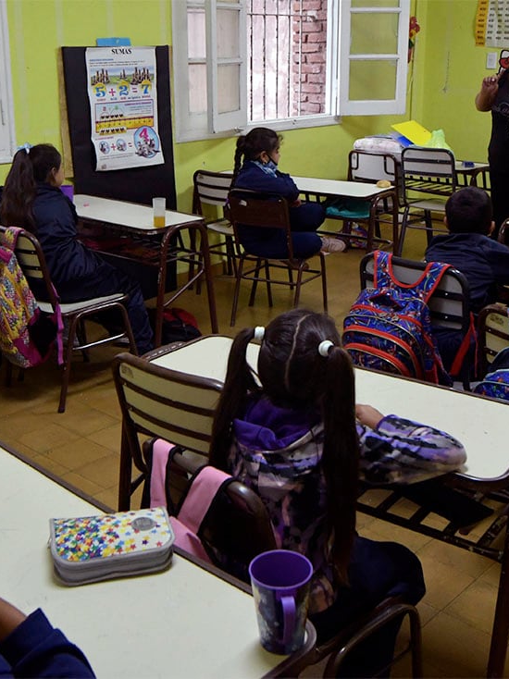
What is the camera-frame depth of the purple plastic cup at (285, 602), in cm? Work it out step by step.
Edge pixels: (285, 550), (272, 653)
True size across the line of sight ≈ 13.3 cm
Apparent size = √((285 − 272)² + (653 − 550)²) = 104 px
Focal length ≈ 850 px
Depth = focal length × true size ÷ apparent size = 850 × 13.3 ÷ 104 = 108.7 cm
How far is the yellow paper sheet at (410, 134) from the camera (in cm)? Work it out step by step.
Edge pixels: (395, 123), (426, 145)
True size across the line of sight ≈ 28.5 cm
Apparent size = √((426 − 395)² + (145 − 123)²) = 38 px
Depth = focal length × true size ÷ apparent size = 850 × 28.5 ÷ 38 = 637.5 cm
